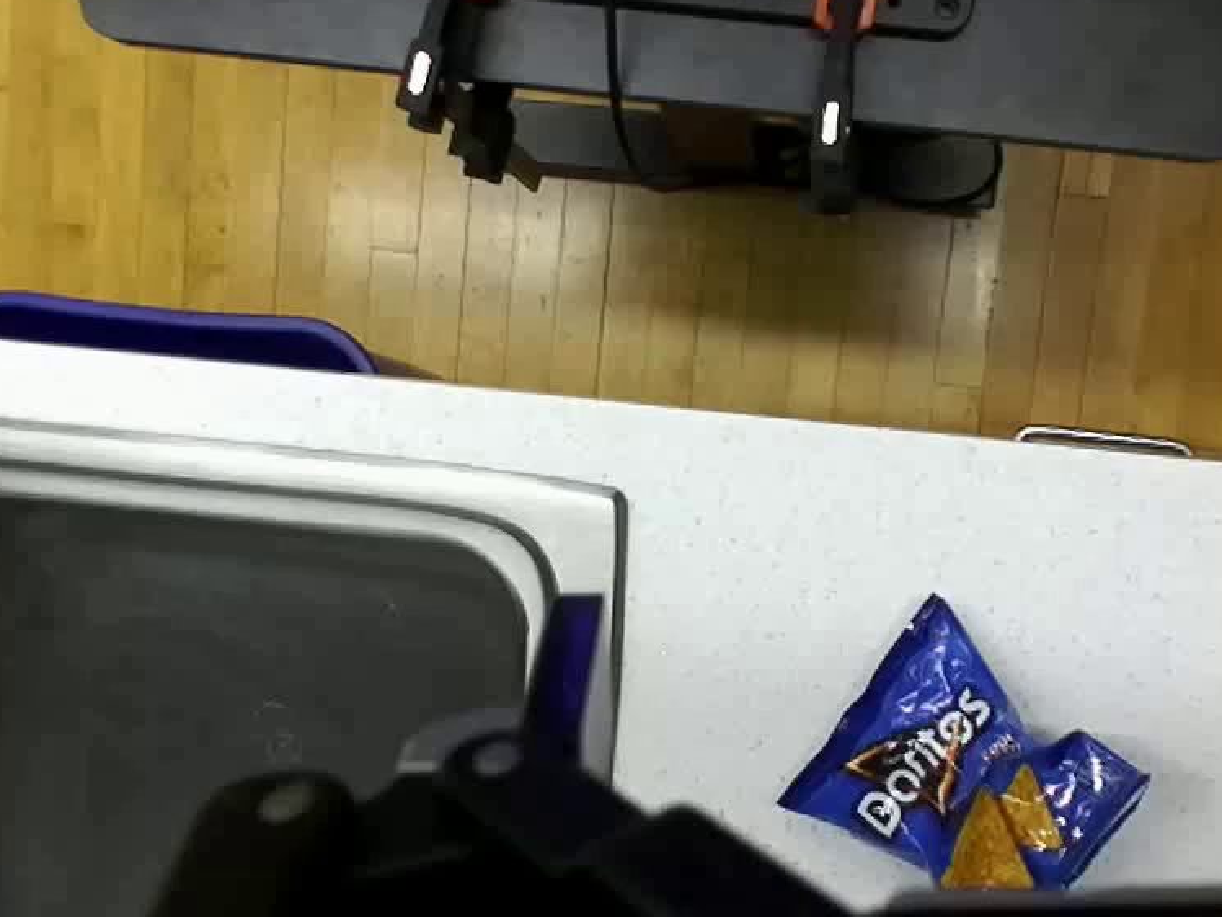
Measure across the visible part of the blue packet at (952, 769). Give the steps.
Physical size: about 12.7 cm
Opposite edges: (856, 698), (1084, 868)
Apparent size = sqrt((1084 - 856)^2 + (868 - 698)^2) = 284 px
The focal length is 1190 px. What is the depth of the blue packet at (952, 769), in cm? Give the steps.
Distance from the camera = focal length * physical size / apparent size = 1190 * 12.7 / 284 = 53.2 cm
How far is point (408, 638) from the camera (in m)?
0.75
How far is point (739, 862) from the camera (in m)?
0.09
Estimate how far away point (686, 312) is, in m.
1.45
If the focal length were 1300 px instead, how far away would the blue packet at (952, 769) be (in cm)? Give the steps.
Distance from the camera = focal length * physical size / apparent size = 1300 * 12.7 / 284 = 58.1 cm
